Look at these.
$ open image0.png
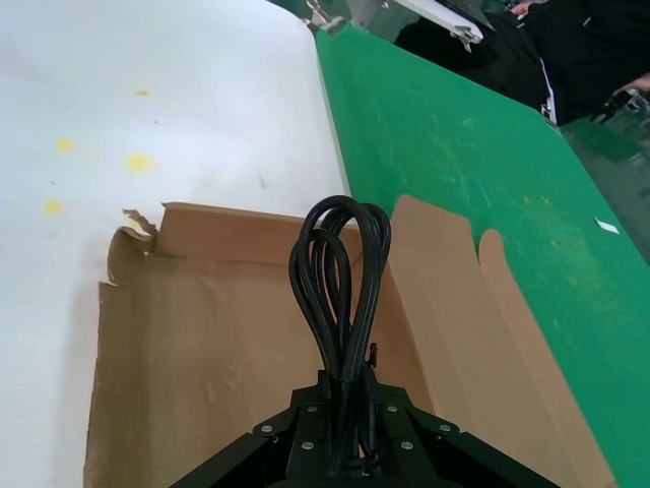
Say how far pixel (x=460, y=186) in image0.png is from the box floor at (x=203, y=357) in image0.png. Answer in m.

Approx. 0.405 m

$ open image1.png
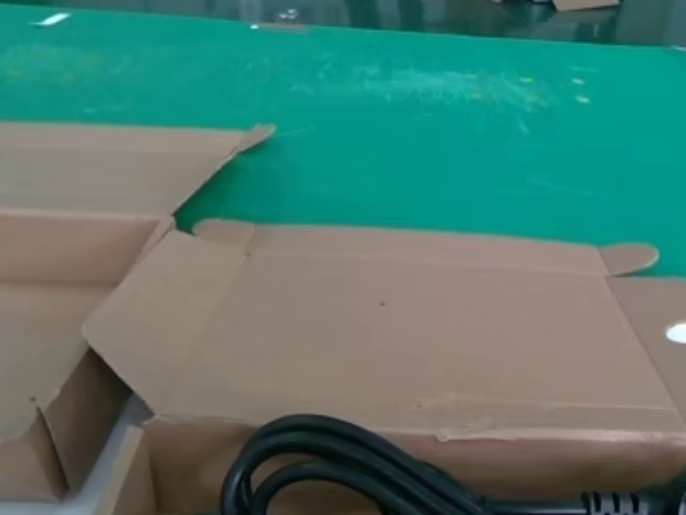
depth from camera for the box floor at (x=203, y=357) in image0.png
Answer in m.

Approx. 0.269 m

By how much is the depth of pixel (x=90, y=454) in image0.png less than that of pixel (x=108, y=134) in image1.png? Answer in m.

0.485 m

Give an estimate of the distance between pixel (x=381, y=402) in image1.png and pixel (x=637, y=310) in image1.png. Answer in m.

Approx. 0.169 m

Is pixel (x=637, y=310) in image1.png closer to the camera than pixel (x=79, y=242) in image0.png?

No

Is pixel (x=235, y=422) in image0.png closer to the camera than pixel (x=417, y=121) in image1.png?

Yes

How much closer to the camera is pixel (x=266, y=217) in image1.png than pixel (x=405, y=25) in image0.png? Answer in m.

0.514 m

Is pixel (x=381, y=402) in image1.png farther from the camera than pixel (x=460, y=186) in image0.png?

No

